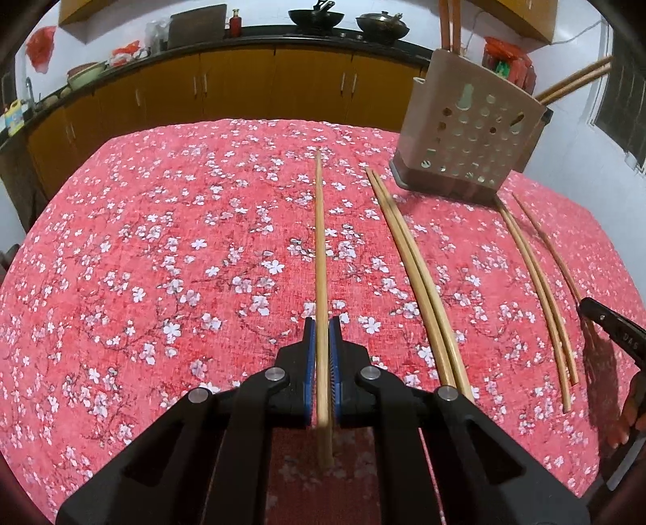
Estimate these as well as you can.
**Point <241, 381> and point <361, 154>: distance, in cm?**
25.1 cm

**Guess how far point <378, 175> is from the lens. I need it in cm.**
24.0 cm

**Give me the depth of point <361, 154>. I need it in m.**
0.262 m

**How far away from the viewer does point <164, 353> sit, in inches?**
4.3 in

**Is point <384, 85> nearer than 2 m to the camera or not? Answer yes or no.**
yes

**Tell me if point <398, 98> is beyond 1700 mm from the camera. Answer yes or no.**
no

